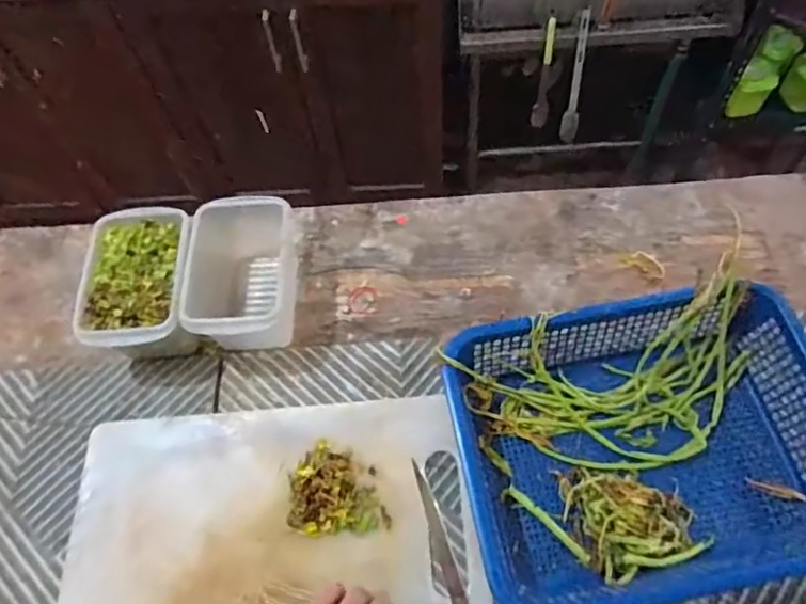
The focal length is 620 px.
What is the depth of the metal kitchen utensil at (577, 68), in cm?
130.5
